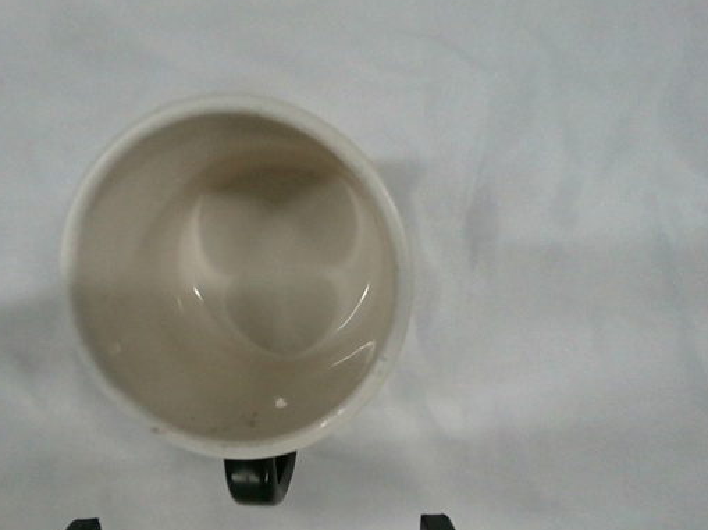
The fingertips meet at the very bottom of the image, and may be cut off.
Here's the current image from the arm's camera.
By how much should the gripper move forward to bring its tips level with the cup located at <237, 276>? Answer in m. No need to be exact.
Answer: 0.06 meters.
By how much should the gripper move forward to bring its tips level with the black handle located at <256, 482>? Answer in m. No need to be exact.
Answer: 0.04 meters.
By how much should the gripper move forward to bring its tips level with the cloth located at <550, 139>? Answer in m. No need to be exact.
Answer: 0.05 meters.
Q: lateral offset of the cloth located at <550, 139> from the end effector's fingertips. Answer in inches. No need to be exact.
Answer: 4 inches to the right.
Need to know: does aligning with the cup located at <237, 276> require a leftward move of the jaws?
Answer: Yes.
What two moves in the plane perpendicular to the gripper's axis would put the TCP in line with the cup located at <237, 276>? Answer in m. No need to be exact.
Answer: 0.01 meters to the left, 0.07 meters up.
